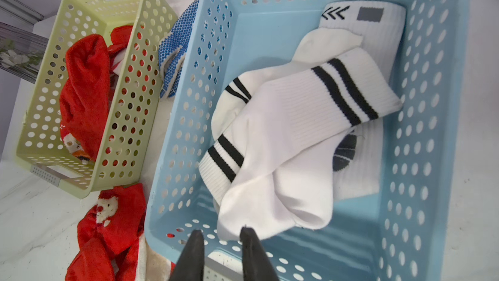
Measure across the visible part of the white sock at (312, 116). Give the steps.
Physical size ≈ 21.2 cm
Edge pixels: (218, 221), (368, 55)
Size in the image = sqrt((368 - 218)^2 + (221 - 55)^2) = 224 px
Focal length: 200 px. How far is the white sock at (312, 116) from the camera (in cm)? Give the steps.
Distance = focal length * physical size / size in the image = 200 * 21.2 / 224 = 18.9 cm
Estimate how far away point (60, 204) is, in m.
0.386
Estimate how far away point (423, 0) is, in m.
0.177
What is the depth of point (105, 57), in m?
0.296
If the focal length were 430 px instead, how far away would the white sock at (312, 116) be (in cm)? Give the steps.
Distance = focal length * physical size / size in the image = 430 * 21.2 / 224 = 40.7 cm
